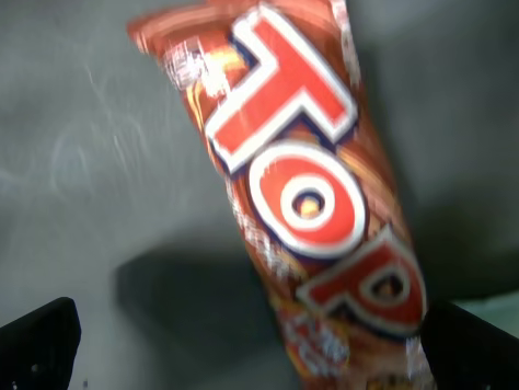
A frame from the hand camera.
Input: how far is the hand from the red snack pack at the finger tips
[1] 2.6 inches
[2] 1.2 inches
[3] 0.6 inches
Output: 1
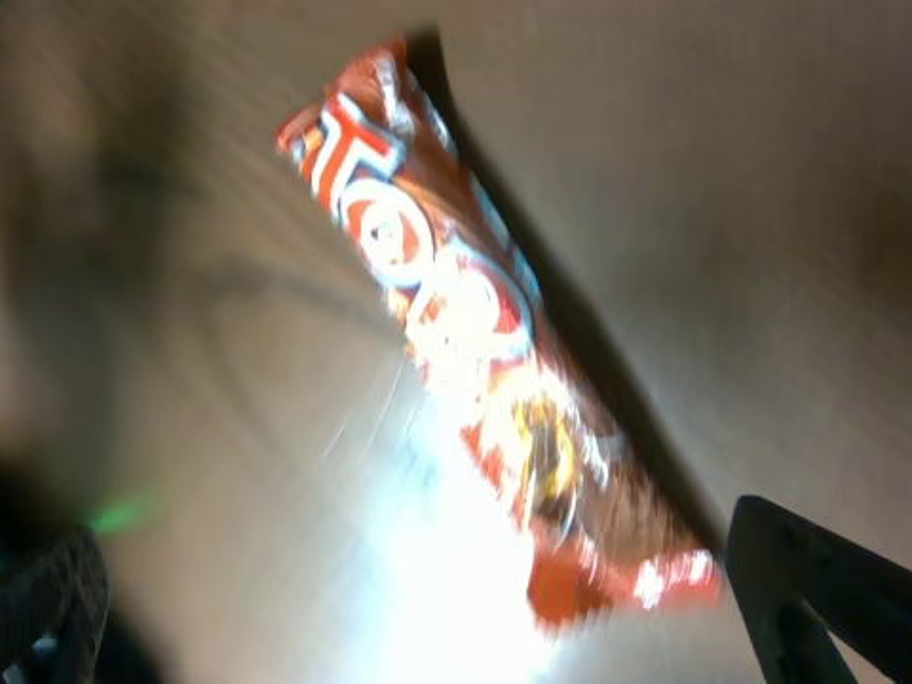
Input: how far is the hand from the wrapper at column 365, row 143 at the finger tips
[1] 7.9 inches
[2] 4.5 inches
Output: 2
